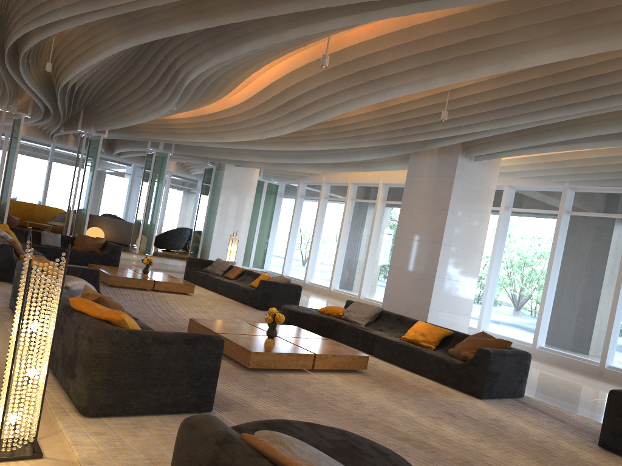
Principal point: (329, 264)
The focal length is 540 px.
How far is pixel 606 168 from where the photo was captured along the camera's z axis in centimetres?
964

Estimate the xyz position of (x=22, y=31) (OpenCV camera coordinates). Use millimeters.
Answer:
(-4200, -3182, 7373)

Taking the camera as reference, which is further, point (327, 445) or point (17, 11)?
point (17, 11)

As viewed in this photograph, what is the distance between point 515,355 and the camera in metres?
6.41

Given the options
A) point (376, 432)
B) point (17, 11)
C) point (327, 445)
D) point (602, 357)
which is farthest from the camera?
point (602, 357)

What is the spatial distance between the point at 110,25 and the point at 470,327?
30.3ft

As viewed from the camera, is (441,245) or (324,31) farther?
(441,245)

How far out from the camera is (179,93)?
937cm

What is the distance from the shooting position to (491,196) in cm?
1058

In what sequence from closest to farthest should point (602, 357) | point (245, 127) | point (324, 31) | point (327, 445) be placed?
point (327, 445) → point (324, 31) → point (602, 357) → point (245, 127)

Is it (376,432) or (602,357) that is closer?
(376,432)

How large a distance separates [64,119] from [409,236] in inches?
423

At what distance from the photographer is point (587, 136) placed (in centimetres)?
720

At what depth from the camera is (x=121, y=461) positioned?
2.97 m

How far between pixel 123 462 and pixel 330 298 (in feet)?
42.3

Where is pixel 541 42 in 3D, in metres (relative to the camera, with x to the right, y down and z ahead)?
(1.99, -2.09, 5.07)

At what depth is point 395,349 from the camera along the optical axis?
23.8 ft

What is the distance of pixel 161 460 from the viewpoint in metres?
3.07

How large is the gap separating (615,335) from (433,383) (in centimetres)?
510

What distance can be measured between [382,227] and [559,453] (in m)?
10.9

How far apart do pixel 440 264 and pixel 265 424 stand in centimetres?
733

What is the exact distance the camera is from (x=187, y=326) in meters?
7.28

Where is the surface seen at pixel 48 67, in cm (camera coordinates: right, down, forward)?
(-478, -334, 916)
